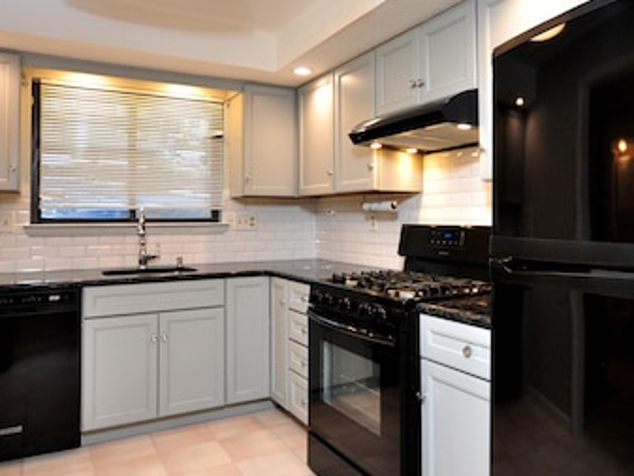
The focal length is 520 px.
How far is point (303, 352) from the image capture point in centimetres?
306

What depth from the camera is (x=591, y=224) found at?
3.30 feet

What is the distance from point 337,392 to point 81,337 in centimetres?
149

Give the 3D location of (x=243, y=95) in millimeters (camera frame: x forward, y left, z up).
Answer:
(3706, 516, 1037)

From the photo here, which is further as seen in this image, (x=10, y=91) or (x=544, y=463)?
(x=10, y=91)

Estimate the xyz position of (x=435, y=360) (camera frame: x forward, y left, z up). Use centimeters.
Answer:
(197, -46, -46)

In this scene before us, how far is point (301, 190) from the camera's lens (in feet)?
12.4

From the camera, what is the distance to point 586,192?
3.33 feet

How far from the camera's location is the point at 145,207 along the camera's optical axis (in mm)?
3765

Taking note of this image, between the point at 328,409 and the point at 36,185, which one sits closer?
the point at 328,409

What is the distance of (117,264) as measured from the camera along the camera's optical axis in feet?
12.1

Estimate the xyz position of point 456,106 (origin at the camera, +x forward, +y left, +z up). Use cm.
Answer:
(218, -61, 58)

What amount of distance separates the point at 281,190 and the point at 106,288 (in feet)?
4.50

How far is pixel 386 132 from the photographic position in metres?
2.56

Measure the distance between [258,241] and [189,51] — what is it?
1520 mm

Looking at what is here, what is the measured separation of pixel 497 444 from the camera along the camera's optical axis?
4.40 feet

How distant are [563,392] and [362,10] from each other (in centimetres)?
200

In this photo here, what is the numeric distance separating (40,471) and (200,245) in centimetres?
166

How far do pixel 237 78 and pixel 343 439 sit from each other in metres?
2.46

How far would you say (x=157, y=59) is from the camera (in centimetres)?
324

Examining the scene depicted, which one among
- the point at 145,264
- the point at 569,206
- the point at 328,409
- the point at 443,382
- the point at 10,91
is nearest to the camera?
the point at 569,206

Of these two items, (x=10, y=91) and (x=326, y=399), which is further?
(x=10, y=91)

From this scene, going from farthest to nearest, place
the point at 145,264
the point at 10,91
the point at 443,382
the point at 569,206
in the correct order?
the point at 145,264 > the point at 10,91 > the point at 443,382 > the point at 569,206
